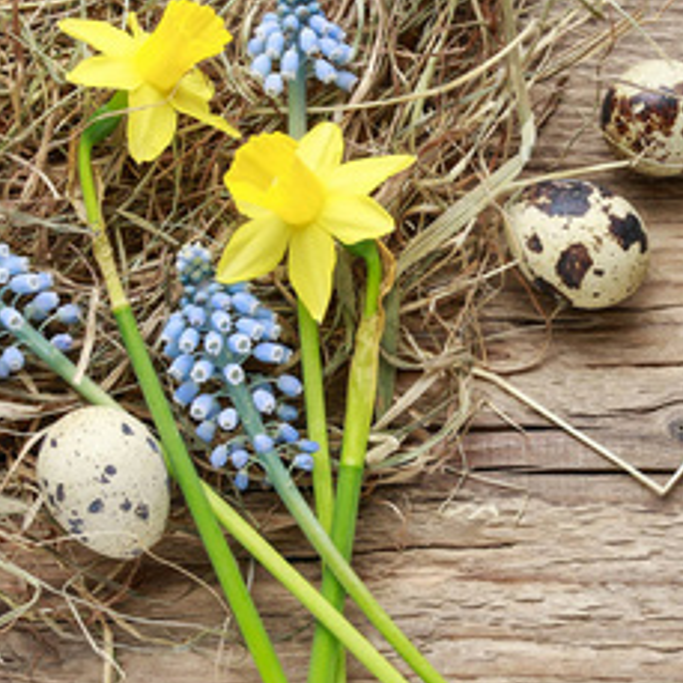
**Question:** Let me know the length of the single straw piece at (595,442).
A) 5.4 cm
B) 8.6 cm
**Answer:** A

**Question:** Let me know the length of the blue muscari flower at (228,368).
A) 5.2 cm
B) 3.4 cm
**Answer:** A

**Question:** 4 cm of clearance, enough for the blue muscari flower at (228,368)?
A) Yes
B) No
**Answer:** A

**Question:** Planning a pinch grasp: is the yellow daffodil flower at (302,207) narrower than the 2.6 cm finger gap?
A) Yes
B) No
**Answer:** B

